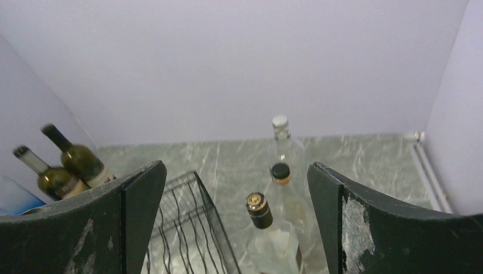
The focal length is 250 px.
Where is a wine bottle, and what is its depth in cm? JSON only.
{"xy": [59, 184], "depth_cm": 60.6}
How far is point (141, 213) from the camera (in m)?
0.12
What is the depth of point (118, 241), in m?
0.10
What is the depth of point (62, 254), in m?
0.07
